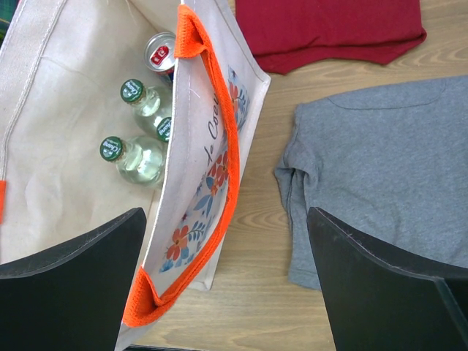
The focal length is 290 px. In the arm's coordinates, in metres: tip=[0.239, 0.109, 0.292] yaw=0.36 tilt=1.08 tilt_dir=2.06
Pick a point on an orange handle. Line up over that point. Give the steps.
Orange handle: pixel (145, 307)
Where the gripper would land: (278, 226)
Offset right in the image ≈ -0.069 m
Offset up in the image ≈ -0.059 m
Image right, in the arm's axes = (cos(yaw), sin(yaw)) = (cos(0.36), sin(0.36)) = (0.936, 0.352)
Image up, in the arm's axes = (-sin(yaw), cos(yaw)) = (-0.352, 0.936)
Move = offset right × image right + offset up × image up = -0.069 × (0.936, 0.352) + (-0.059) × (-0.352, 0.936) = (-0.044, -0.080) m
Goal = tip + move = (0.239, 0.109) + (-0.044, -0.080) = (0.195, 0.029) m
Distance to move = √((-0.044)² + (-0.080)²) = 0.091 m
Lined up already (within 0.02 m)? 0.091 ≥ 0.02, so no
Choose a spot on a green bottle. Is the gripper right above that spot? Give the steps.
Green bottle: pixel (139, 157)
Where the gripper would land: (278, 226)
Offset right in the image ≈ -0.141 m
Offset up in the image ≈ 0.076 m
Image right, in the arm's axes = (cos(yaw), sin(yaw)) = (cos(0.36), sin(0.36)) = (0.936, 0.352)
Image up, in the arm's axes = (-sin(yaw), cos(yaw)) = (-0.352, 0.936)
Move = offset right × image right + offset up × image up = -0.141 × (0.936, 0.352) + 0.076 × (-0.352, 0.936) = (-0.159, 0.022) m
Goal = tip + move = (0.239, 0.109) + (-0.159, 0.022) = (0.080, 0.131) m
Distance to move = √((-0.159)² + 0.022²) = 0.161 m
Lined up (within 0.02 m)? 0.161 ≥ 0.02, so no
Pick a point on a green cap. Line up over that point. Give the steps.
Green cap: pixel (132, 88)
Where the gripper would land: (278, 226)
Offset right in the image ≈ -0.132 m
Offset up in the image ≈ 0.143 m
Image right, in the arm's axes = (cos(yaw), sin(yaw)) = (cos(0.36), sin(0.36)) = (0.936, 0.352)
Image up, in the arm's axes = (-sin(yaw), cos(yaw)) = (-0.352, 0.936)
Move = offset right × image right + offset up × image up = -0.132 × (0.936, 0.352) + 0.143 × (-0.352, 0.936) = (-0.174, 0.087) m
Goal = tip + move = (0.239, 0.109) + (-0.174, 0.087) = (0.065, 0.196) m
Distance to move = √((-0.174)² + 0.087²) = 0.195 m
Lined up already (within 0.02 m)? 0.195 ≥ 0.02, so no
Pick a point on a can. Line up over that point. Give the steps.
Can: pixel (159, 60)
Where the gripper would land: (278, 226)
Offset right in the image ≈ -0.122 m
Offset up in the image ≈ 0.196 m
Image right, in the arm's axes = (cos(yaw), sin(yaw)) = (cos(0.36), sin(0.36)) = (0.936, 0.352)
Image up, in the arm's axes = (-sin(yaw), cos(yaw)) = (-0.352, 0.936)
Move = offset right × image right + offset up × image up = -0.122 × (0.936, 0.352) + 0.196 × (-0.352, 0.936) = (-0.183, 0.141) m
Goal = tip + move = (0.239, 0.109) + (-0.183, 0.141) = (0.056, 0.250) m
Distance to move = √((-0.183)² + 0.141²) = 0.231 m
Lined up already (within 0.02 m)? 0.231 ≥ 0.02, so no
